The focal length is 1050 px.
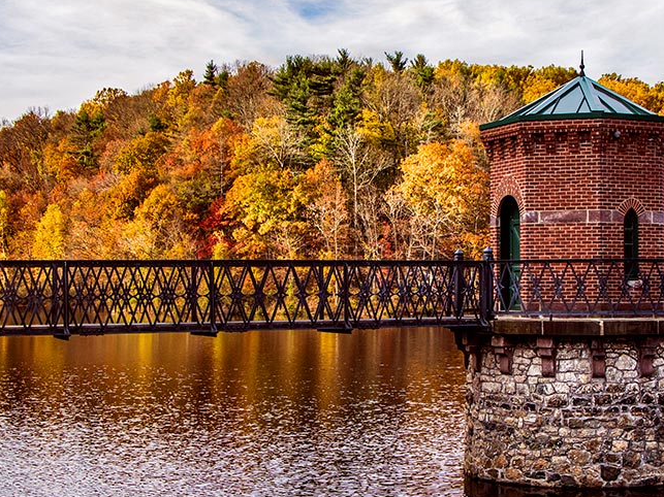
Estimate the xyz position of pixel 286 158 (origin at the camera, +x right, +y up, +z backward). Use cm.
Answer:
(-253, 504, -5865)

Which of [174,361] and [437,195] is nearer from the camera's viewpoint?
[174,361]

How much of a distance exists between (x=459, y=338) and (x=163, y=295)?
5.61 meters

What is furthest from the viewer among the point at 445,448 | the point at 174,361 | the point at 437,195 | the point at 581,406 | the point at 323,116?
the point at 323,116

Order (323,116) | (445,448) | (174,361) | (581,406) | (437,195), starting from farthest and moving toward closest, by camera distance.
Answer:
(323,116)
(437,195)
(174,361)
(445,448)
(581,406)

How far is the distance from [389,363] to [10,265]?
2078 cm

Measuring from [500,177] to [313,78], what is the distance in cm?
4754

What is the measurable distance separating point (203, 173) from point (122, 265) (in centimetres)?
4263

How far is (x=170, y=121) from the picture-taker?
80.0m

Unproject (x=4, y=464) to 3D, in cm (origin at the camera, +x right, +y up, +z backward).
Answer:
(-687, -454, -2223)

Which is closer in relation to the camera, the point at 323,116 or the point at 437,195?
the point at 437,195

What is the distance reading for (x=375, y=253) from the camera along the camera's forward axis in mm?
52528

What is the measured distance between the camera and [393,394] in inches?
1184

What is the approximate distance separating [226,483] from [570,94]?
10.3m

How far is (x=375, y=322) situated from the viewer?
18.7 meters

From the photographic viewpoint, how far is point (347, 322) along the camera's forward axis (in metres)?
18.8

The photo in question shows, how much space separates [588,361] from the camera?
18.6 meters

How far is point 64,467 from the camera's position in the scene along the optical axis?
21952mm

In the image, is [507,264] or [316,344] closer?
[507,264]

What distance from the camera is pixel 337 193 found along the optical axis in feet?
178

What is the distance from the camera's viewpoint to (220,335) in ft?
156

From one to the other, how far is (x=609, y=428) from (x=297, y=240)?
1478 inches

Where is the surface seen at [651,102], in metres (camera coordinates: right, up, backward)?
(22.06, 10.10, -72.13)
